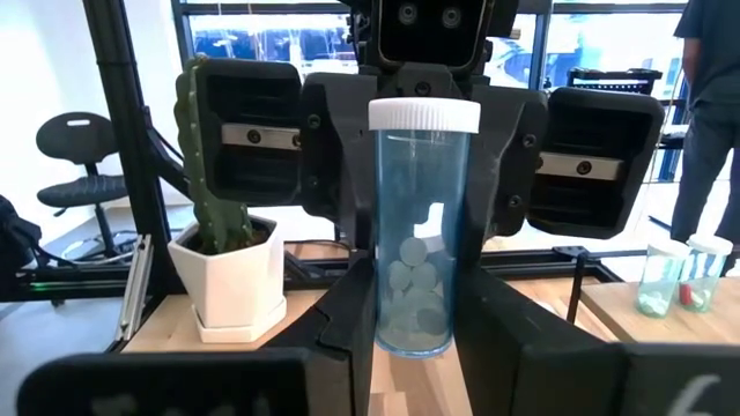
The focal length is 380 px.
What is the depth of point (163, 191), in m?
0.564
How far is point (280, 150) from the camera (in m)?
0.176
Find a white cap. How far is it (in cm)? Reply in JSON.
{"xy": [433, 114], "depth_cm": 8.2}
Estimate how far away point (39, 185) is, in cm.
255.3
